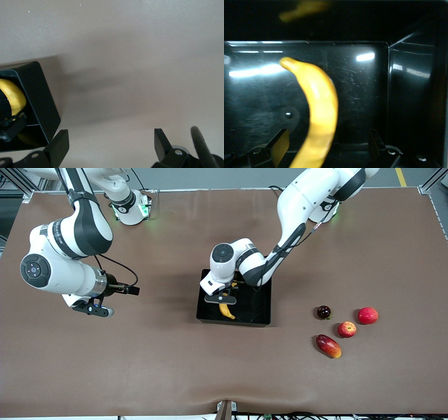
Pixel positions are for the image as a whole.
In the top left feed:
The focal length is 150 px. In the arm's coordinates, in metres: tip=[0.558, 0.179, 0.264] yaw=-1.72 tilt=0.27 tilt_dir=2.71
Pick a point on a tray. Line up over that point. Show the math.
Tray: pixel (41, 96)
Going straight down, the gripper lands at: (123, 64)
Gap right in the image ≈ -0.221 m
Gap up in the image ≈ -0.076 m
Image right, in the arm's axes = (cos(yaw), sin(yaw)) = (cos(-1.72), sin(-1.72)) = (-0.149, -0.989)
Image up, in the arm's axes = (-sin(yaw), cos(yaw)) = (0.989, -0.149)
Move = gap right * image right + gap up * image up = -0.221 * (-0.149, -0.989) + (-0.076) * (0.989, -0.149) = (-0.042, 0.230) m
Target = tip + move = (0.558, 0.179) + (-0.042, 0.230) = (0.516, 0.409) m
Length of the move = sqrt((-0.042)^2 + 0.230^2) = 0.234 m
Lined up before the move (within 0.02 m)? 0.234 >= 0.02, so no
